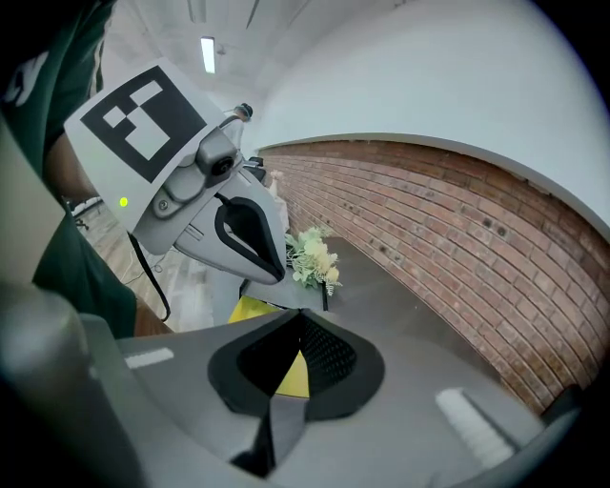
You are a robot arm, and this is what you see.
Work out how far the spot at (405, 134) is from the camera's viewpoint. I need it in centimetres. 50.9 centimetres.
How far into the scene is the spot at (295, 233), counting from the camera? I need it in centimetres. The spot at (295, 233) sits about 162.0 centimetres away.
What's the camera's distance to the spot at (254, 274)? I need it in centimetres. Looks like 12.5 centimetres.
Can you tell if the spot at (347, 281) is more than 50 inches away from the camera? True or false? false
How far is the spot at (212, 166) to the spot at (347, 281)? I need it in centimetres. ~58.5 centimetres
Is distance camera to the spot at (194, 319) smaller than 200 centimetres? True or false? true
